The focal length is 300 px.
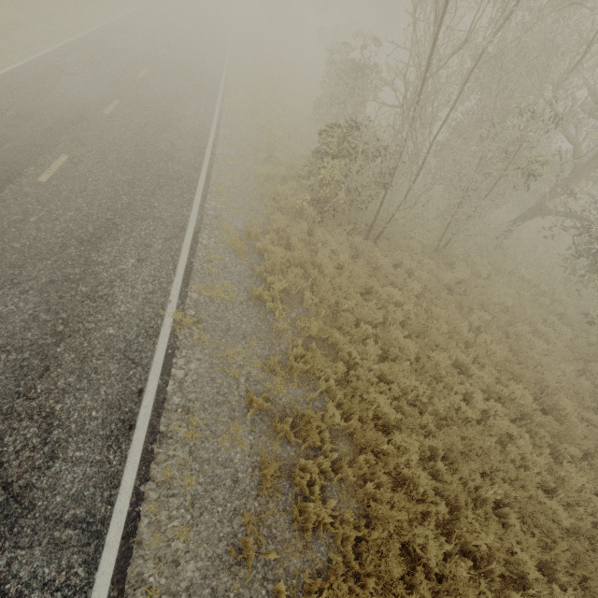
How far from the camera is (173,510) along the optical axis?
14.2ft

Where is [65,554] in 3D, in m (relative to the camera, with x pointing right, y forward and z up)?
(-2.81, 3.60, -3.08)

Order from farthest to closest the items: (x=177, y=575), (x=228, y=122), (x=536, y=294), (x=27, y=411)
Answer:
(x=228, y=122)
(x=536, y=294)
(x=27, y=411)
(x=177, y=575)

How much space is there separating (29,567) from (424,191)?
11.2 meters

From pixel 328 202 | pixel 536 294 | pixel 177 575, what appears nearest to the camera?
pixel 177 575

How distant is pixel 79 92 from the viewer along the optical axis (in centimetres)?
1118

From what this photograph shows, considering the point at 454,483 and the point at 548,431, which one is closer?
the point at 454,483

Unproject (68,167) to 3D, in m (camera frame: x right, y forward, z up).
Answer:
(-6.27, 8.14, 3.57)

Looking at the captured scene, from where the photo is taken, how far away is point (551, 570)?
17.8ft

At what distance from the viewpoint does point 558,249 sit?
16750mm

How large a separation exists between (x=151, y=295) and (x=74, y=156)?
5.59 meters

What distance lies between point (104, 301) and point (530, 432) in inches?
411

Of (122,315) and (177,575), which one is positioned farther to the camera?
(122,315)

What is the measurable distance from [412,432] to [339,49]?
17.7 m

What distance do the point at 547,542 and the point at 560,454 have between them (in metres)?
2.60

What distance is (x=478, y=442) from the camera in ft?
20.8

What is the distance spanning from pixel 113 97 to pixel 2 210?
8027 mm

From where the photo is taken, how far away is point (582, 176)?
37.8ft

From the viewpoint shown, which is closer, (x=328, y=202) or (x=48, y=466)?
(x=48, y=466)

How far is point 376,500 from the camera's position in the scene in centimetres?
528

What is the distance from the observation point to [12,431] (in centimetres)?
415

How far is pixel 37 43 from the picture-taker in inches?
530

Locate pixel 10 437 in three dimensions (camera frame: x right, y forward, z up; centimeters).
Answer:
(-395, 410, -190)
